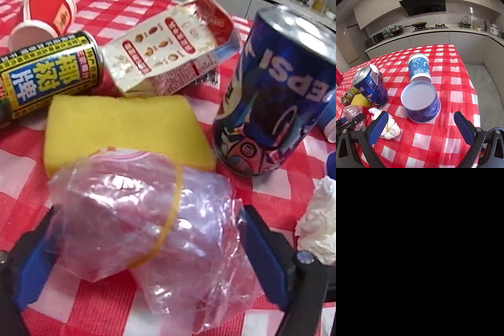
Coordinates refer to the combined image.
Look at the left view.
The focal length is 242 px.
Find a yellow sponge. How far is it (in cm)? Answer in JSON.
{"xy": [122, 126], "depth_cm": 15.1}
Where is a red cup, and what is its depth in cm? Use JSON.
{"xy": [47, 11], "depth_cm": 20.4}
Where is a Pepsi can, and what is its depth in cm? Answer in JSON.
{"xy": [277, 94], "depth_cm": 11.5}
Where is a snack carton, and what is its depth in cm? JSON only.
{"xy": [169, 51], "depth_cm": 17.6}
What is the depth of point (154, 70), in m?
0.172
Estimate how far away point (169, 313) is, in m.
0.100
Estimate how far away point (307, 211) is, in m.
0.127
